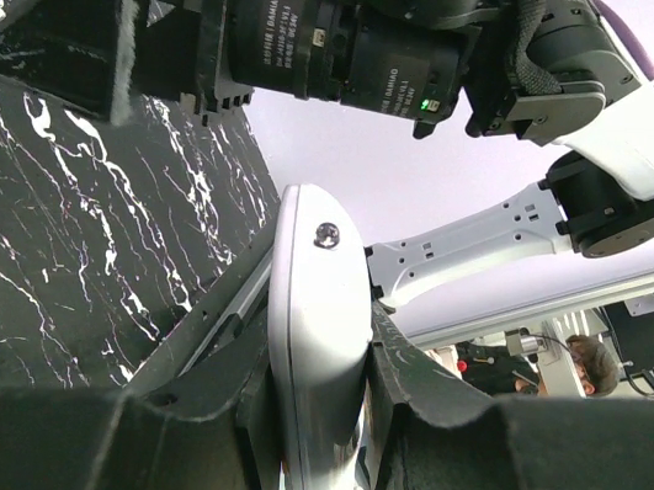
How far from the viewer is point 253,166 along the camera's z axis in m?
0.707

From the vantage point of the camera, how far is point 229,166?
62.4cm

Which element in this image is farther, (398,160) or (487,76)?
(398,160)

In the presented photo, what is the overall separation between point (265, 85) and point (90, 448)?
8.95 inches

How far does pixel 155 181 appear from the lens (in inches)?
17.46

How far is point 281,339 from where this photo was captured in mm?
86

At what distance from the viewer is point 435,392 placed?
0.252ft

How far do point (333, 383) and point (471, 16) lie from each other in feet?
0.578

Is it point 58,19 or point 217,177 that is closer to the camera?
point 58,19

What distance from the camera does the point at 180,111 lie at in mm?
536

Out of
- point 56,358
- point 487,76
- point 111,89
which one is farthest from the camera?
point 56,358

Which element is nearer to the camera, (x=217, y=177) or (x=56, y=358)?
(x=56, y=358)

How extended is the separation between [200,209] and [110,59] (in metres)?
0.323

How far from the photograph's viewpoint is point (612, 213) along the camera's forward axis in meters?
0.409

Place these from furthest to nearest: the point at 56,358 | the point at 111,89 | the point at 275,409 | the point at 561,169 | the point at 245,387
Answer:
the point at 561,169, the point at 56,358, the point at 111,89, the point at 275,409, the point at 245,387

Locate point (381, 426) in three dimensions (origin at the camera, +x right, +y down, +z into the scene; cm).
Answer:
(1.0, 3.3, 8.7)

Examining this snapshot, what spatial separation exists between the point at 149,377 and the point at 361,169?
54.7cm

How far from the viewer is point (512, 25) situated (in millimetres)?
207

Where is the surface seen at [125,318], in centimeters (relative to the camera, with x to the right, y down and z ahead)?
(-14.6, 5.3, 34.7)

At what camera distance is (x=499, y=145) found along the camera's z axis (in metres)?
0.774

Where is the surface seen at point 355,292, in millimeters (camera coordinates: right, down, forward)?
(5, 9, 92)

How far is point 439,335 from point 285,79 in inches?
28.98

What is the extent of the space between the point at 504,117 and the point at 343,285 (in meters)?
0.171
